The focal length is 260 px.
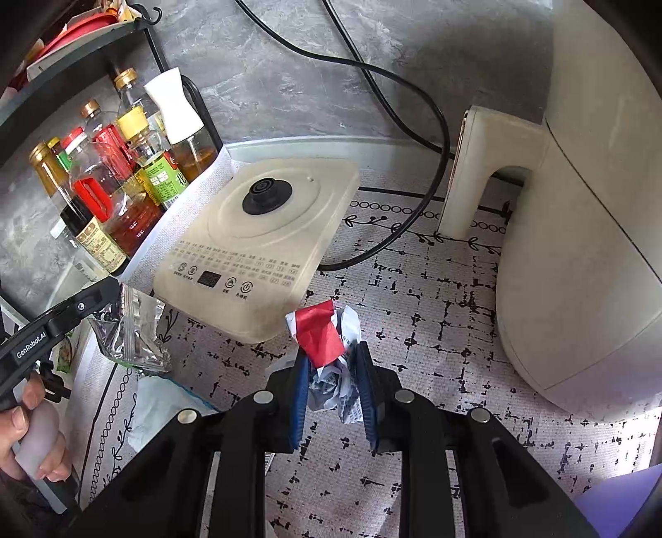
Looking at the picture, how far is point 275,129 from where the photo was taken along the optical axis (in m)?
0.282

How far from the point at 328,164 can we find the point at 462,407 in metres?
0.271

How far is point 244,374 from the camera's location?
181 millimetres

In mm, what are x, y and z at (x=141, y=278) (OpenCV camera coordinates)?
(-228, -6, 243)

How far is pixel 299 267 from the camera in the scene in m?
0.192

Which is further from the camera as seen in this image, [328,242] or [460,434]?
[328,242]

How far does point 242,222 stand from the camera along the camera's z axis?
24.0cm

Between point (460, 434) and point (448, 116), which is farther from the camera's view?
point (448, 116)

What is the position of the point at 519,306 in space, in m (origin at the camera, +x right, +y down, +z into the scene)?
(0.114, 0.014, 0.122)

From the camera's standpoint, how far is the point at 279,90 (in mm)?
230

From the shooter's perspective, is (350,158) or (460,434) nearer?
(460,434)

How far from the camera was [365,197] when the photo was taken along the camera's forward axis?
0.270 meters

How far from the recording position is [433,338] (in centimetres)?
17.1

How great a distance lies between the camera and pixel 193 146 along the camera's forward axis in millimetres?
264

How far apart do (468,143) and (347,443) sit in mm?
203

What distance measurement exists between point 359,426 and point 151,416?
0.506 ft

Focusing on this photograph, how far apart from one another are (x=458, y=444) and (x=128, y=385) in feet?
0.945
